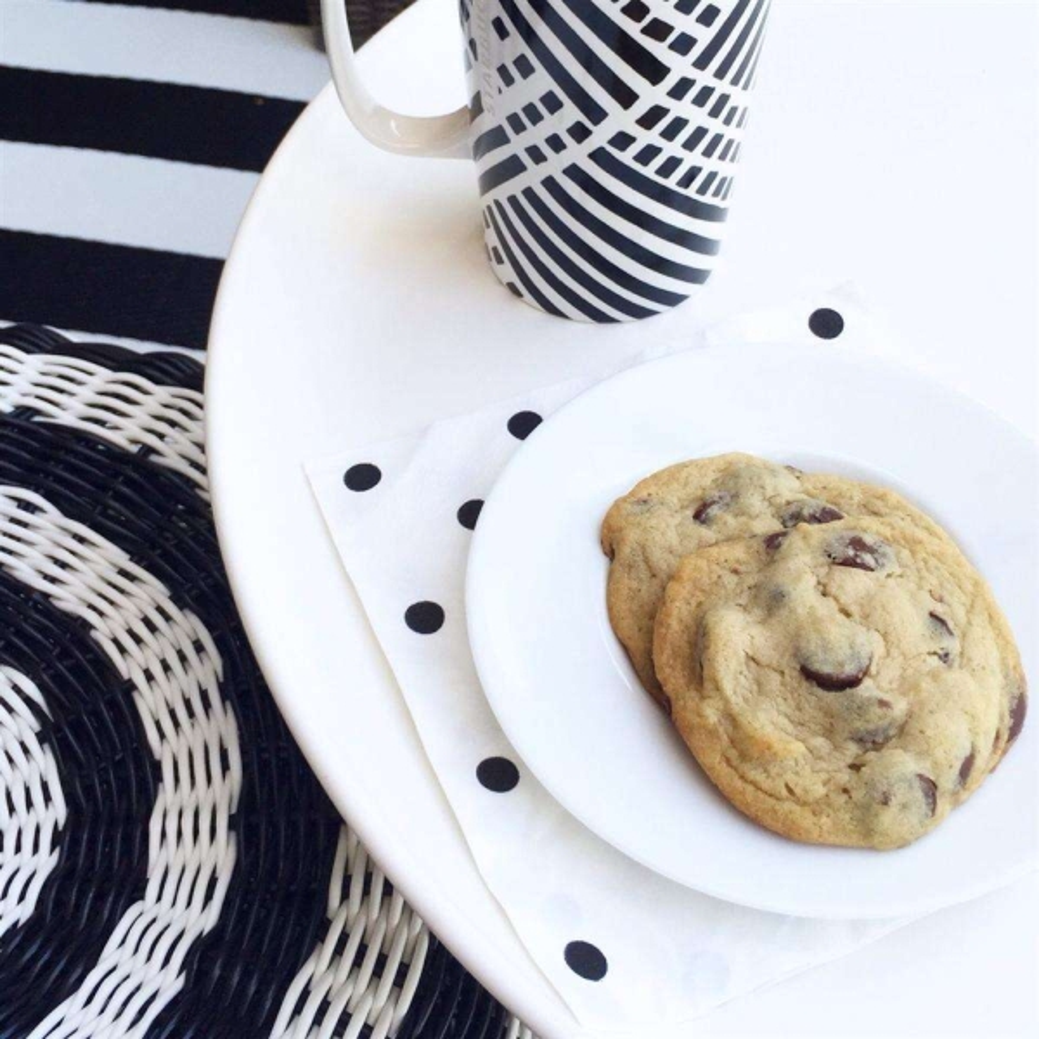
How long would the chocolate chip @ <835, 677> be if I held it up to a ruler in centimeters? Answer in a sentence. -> It's 1.5 cm long.
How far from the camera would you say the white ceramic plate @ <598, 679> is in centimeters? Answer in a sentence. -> It's about 46.5 cm away.
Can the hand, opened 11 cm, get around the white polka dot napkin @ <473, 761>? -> Nope.
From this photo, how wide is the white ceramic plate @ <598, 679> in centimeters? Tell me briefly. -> Probably around 15.2 cm.
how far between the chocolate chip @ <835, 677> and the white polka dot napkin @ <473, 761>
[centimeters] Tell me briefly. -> Looks like 9.5 cm.
